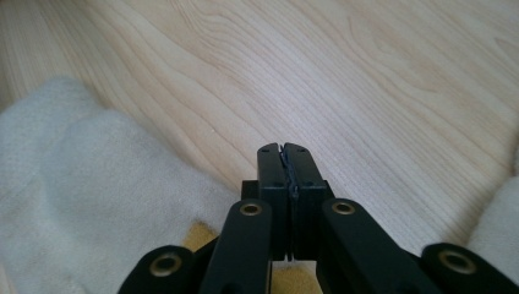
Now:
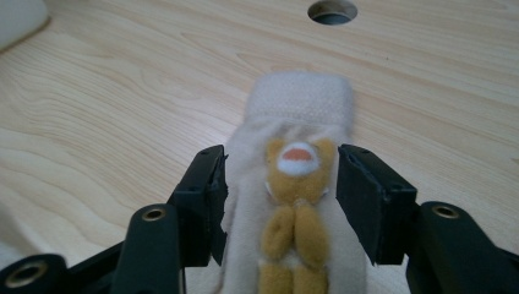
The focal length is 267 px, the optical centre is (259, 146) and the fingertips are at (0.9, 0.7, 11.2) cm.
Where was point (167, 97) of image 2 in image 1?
[385, 71]
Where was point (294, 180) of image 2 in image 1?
out of view
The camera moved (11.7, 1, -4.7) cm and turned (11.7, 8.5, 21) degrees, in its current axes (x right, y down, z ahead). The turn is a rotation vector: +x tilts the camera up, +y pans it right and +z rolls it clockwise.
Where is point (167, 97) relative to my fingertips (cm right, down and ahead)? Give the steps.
Match in image 1: (385, 71)
Lens distortion: small
With the camera's turn undone = (385, 71) rotated by (-11.7, -8.5, -21) degrees = (314, 99)
Shift in x = 314 - 167 = 147 px
Pixels from centre = 314 - 259 = 55 px
Depth = (focal length * move right - pixels from centre * move ahead) / shift = (267 * 11.7 - 55 * (-4.7)) / 147 = (3123.9 - (-258.5)) / 147 = 3382.4 / 147 = 23.0 cm
Right of the camera = (x - centre x) * depth / focal length = (167 - 259) * 23.0 / 267 = -7.9 cm
Down from the camera = (y - centre y) * depth / focal length = (97 - 146) * 23.0 / 267 = -4.2 cm
From the fingertips = (right, down, depth) - fingertips = (-7.9, -4.2, 23.0) - (0.9, 0.7, 11.2) = (-8.8, -4.9, 11.8) cm
Between the fingers? no
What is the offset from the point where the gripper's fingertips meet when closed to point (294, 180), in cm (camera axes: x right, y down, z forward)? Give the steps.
Match in image 1: out of view, so can't triangulate
Estimated depth ≈ 14.1 cm
Right of the camera = (x - centre x) * depth / focal length = (294 - 259) * 14.1 / 267 = 1.8 cm
Down from the camera = (y - centre y) * depth / focal length = (180 - 146) * 14.1 / 267 = 1.8 cm
From the fingertips = (right, down, depth) - fingertips = (1.8, 1.8, 14.1) - (0.9, 0.7, 11.2) = (0.9, 1.1, 2.9) cm
Between the fingers? no
